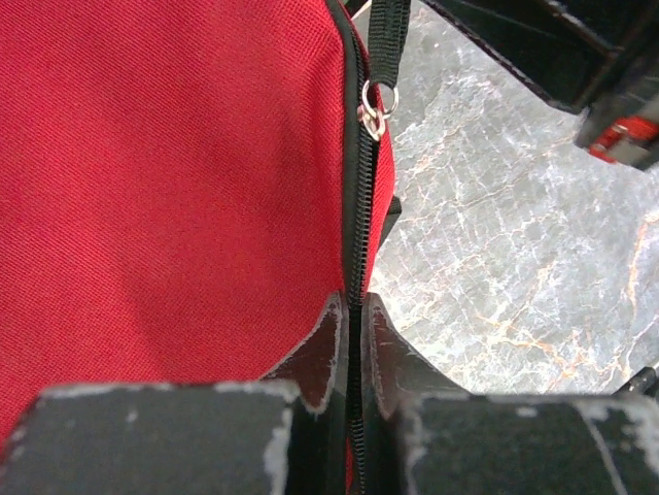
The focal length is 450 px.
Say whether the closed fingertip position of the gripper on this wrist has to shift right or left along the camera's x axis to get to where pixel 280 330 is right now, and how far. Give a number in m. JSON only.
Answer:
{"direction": "left", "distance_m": 0.028}

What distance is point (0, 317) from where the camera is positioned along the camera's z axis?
163 mm

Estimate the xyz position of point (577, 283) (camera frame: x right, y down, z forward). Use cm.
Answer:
(19.6, 2.8, 33.6)

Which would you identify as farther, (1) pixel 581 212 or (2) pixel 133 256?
(1) pixel 581 212

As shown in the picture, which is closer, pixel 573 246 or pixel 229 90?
pixel 229 90

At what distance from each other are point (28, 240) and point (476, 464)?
6.88 inches

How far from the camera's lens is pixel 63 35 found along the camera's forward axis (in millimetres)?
154

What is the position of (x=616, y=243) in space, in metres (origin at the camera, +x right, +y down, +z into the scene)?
(0.244, -0.003, 0.358)

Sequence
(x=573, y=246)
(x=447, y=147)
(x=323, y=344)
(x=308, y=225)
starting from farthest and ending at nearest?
(x=573, y=246) → (x=447, y=147) → (x=308, y=225) → (x=323, y=344)

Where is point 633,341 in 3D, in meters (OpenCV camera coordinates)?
(0.262, 0.081, 0.361)

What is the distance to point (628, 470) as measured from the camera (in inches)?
1.11

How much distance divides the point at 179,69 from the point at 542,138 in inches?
10.92

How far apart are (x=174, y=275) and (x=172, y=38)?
0.081 meters

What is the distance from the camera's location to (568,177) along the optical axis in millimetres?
339

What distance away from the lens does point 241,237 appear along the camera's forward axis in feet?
0.549

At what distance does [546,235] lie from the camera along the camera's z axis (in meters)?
0.325

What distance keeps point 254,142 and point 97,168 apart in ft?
0.184

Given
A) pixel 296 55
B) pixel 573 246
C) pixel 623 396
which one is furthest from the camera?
pixel 573 246

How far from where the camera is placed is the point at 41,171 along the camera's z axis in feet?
0.523

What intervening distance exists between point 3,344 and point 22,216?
4.6cm

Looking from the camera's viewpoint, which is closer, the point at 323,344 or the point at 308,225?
the point at 323,344

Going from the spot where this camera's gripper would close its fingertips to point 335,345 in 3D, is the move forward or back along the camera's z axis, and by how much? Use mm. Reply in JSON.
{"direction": "back", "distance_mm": 51}

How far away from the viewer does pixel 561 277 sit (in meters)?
0.329

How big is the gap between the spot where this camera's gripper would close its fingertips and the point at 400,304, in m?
0.128

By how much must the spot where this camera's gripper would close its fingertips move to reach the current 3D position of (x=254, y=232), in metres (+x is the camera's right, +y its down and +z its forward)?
(-0.037, -0.025, 0.018)

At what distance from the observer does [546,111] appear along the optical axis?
0.333 m

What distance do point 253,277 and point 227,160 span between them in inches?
1.72
